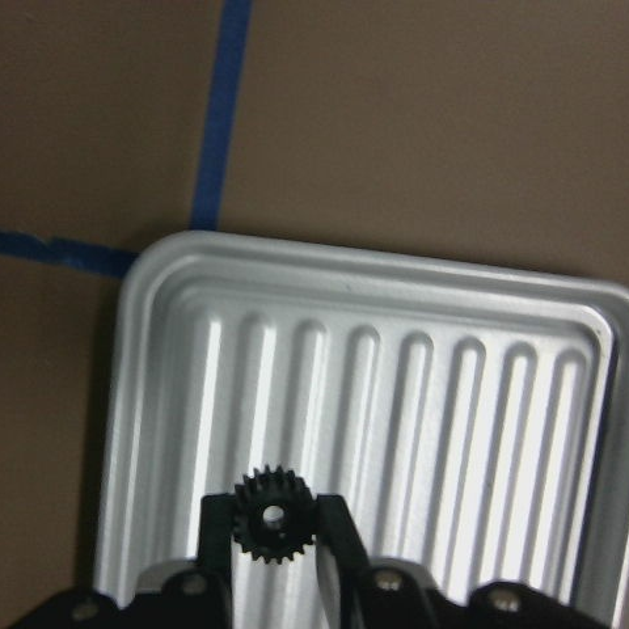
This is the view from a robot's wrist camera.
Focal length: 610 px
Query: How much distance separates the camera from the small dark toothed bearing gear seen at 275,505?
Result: Around 14.7 cm.
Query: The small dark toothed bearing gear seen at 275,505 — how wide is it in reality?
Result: My estimate is 2.0 cm.
